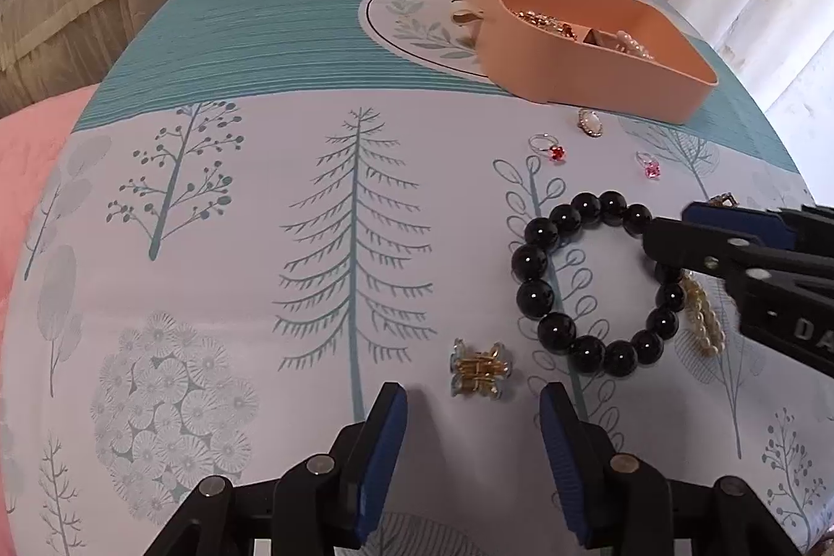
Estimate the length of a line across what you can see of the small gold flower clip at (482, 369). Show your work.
Physical size ≈ 2.3 cm
Edges: (449, 366), (510, 372)
Apparent size = √((510 − 449)² + (372 − 366)²) = 61 px
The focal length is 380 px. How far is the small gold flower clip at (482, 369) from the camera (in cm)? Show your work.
Depth = focal length × physical size ÷ apparent size = 380 × 2.3 ÷ 61 = 14.3 cm
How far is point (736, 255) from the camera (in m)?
0.120
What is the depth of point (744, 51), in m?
0.401
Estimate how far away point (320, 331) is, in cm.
13.4
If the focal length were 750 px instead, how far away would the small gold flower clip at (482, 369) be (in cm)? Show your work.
Depth = focal length × physical size ÷ apparent size = 750 × 2.3 ÷ 61 = 28.3 cm
